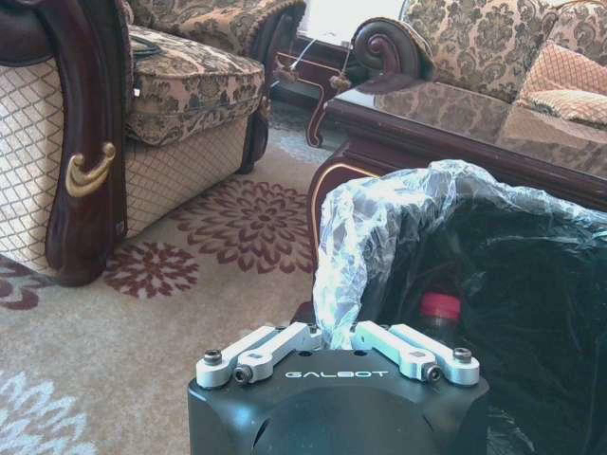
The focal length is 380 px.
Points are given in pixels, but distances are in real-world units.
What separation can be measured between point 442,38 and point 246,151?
136.0 cm

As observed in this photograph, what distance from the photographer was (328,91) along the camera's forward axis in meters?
1.814

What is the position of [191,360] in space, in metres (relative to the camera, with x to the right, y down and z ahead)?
(-0.216, 0.242, 0.706)

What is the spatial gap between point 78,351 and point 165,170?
462mm

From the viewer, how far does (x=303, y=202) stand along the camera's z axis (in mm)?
1389

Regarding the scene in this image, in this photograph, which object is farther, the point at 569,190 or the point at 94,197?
the point at 94,197

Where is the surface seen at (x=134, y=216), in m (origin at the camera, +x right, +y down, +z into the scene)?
(-0.406, -0.039, 0.884)

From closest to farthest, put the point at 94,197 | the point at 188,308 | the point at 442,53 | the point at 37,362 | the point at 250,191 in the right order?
the point at 37,362
the point at 94,197
the point at 188,308
the point at 250,191
the point at 442,53

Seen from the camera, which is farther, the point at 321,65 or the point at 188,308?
the point at 321,65

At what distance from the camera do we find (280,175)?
1565mm

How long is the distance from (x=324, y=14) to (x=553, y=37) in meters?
1.318

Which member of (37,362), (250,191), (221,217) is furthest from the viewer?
(250,191)

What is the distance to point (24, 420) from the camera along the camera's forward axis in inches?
21.83

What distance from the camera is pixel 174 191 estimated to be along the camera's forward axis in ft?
3.367

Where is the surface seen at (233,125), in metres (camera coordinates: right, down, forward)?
(-0.232, -0.349, 1.213)

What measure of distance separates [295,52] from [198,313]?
1.432m

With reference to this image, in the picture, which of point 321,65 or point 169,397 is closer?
point 169,397

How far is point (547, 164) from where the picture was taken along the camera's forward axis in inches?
19.58

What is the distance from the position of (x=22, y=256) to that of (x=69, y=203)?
14.0 centimetres

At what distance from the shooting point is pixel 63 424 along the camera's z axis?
561mm

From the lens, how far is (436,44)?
6.608 feet

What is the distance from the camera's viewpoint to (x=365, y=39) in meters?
1.604

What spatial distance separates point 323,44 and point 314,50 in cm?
5.4
